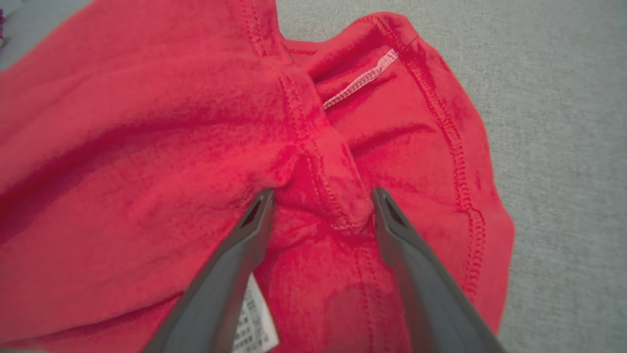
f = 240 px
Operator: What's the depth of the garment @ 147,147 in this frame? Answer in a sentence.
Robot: Looking through the camera, the garment @ 147,147 is about 10.6 cm away.
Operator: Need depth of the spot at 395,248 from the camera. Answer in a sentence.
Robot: The distance from the camera to the spot at 395,248 is 8.0 cm.
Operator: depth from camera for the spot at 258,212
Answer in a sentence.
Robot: From the viewpoint of this photo, the spot at 258,212 is 9.2 cm away.
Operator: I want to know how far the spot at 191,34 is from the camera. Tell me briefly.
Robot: The camera depth at the spot at 191,34 is 11.3 cm.
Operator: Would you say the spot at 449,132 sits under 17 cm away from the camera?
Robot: yep
